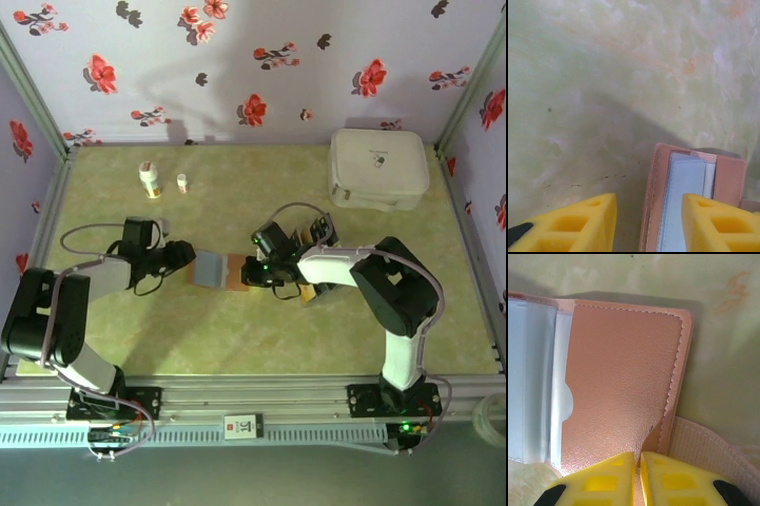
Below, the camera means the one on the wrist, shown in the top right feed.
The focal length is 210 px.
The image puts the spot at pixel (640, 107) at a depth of 13.1 cm.
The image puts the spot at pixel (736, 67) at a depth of 19.9 cm.
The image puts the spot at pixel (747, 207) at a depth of 20.5 cm.
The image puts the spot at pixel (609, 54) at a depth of 11.7 cm.
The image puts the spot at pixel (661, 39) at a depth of 13.9 cm.
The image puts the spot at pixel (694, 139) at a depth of 16.3 cm.
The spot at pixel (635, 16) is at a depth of 12.6 cm.
